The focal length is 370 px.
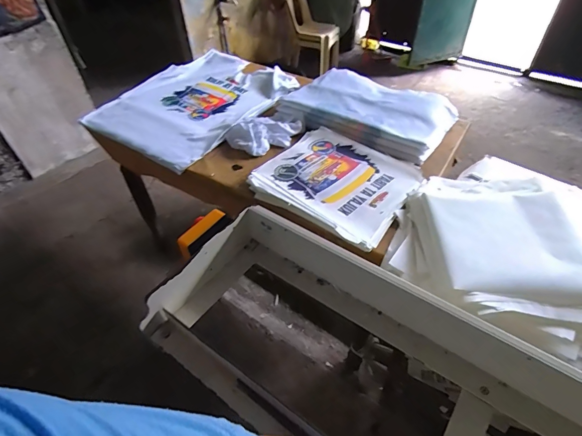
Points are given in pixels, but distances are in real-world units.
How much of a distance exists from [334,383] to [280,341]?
0.253 meters

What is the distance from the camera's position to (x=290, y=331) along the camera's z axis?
5.028 feet

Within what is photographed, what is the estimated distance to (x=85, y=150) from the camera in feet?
7.972

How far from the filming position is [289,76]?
1.535 metres

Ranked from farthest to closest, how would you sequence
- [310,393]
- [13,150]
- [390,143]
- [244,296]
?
[13,150], [244,296], [310,393], [390,143]

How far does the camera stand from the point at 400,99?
1313mm

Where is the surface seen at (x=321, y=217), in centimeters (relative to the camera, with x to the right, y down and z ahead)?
(7.8, -0.2, 95.1)

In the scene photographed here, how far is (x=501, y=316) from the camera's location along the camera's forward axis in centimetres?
71.4

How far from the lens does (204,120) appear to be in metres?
1.328

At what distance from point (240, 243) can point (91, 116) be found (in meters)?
0.949

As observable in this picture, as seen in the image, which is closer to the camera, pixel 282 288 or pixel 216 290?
pixel 216 290

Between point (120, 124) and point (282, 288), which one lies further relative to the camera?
point (282, 288)

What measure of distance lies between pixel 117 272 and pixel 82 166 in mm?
1254

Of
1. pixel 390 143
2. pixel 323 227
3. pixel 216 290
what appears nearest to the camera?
pixel 216 290

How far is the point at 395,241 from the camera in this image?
0.910 metres

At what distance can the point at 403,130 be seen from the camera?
1.166 m

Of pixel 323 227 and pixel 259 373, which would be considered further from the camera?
pixel 259 373

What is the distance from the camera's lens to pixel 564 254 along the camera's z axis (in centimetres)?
79.2

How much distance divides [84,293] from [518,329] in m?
1.652

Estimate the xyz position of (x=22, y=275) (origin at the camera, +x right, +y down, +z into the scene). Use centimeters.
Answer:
(-119.1, 25.7, 162.4)

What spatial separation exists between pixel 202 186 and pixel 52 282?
37.38 inches

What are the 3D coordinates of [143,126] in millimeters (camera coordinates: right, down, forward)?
(-530, -330, 1315)

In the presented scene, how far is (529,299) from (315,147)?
70.7 cm
